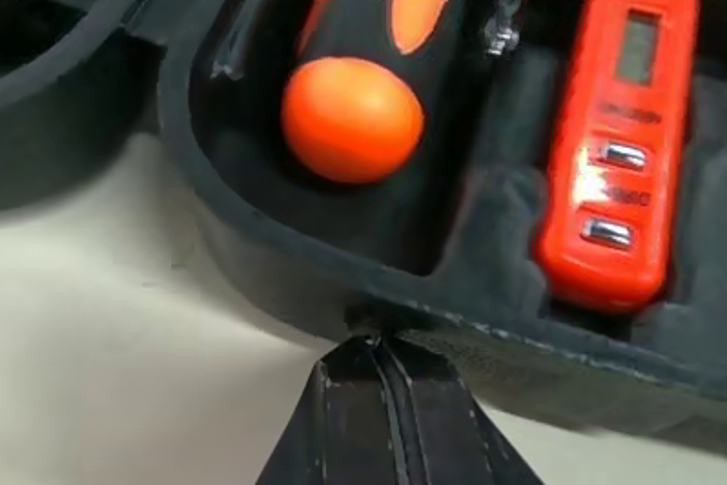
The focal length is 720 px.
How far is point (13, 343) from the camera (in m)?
0.10
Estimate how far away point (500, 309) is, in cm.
8.8
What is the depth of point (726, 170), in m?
0.10
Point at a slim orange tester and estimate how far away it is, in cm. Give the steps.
Position in the image: (620, 104)
Opposite edges: (564, 89), (687, 103)
Apparent span = sqrt((687 - 564)^2 + (103 - 89)^2) = 124 px
Physical span: about 1.8 cm
Distance from the camera = focal length * physical span / apparent span = 720 * 1.8 / 124 = 10.5 cm
